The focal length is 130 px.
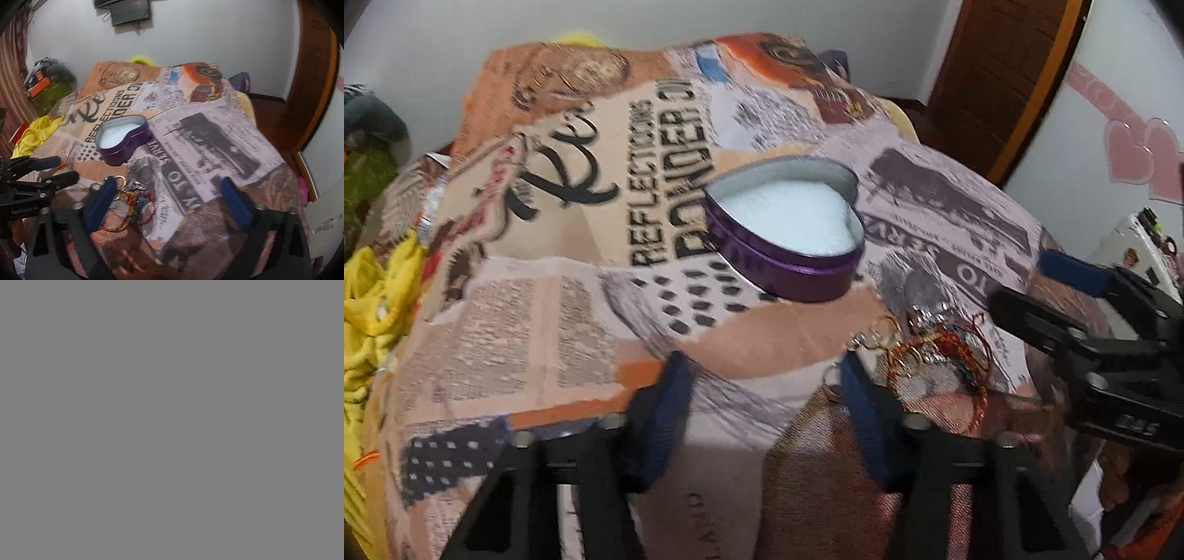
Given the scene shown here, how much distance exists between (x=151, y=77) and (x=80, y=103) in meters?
0.354

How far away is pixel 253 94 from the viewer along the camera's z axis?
4.745ft

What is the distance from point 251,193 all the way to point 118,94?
40.5cm

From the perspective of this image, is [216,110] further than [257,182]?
Yes

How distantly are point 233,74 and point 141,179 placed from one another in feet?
5.315

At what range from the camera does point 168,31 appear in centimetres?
98.3

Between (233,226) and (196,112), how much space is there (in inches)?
9.17

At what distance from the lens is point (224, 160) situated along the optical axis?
0.177 metres

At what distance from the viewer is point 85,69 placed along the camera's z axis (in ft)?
4.012

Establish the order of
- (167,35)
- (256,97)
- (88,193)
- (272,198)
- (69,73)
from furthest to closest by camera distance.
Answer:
(256,97) > (69,73) > (167,35) > (88,193) > (272,198)

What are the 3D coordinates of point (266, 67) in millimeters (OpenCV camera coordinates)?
(1246, -943, 1125)

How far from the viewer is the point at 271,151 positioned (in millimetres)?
183

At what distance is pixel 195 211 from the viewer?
13.0cm

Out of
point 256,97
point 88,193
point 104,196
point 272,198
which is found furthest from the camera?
point 256,97

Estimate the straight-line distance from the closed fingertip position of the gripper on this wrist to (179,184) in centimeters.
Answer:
3.6

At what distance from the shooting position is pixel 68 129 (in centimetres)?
26.0

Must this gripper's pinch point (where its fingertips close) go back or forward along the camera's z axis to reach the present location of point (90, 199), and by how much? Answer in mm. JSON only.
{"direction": "back", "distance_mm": 57}

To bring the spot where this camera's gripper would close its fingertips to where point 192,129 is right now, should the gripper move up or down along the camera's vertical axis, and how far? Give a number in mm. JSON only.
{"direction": "up", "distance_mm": 60}

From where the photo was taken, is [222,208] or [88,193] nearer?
[222,208]

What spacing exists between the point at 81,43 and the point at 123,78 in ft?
4.011

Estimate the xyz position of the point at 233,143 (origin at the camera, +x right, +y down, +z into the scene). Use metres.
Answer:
(0.109, 0.001, 0.202)

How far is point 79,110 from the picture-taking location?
319 mm

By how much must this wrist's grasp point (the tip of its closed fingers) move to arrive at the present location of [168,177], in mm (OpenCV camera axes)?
(0, 8, 39)

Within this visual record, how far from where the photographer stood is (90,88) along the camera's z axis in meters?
0.544

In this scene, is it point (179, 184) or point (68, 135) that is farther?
point (68, 135)

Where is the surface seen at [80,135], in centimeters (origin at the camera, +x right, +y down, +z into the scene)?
(-20.3, -1.5, 26.0)

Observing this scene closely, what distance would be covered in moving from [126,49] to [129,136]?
4.572ft
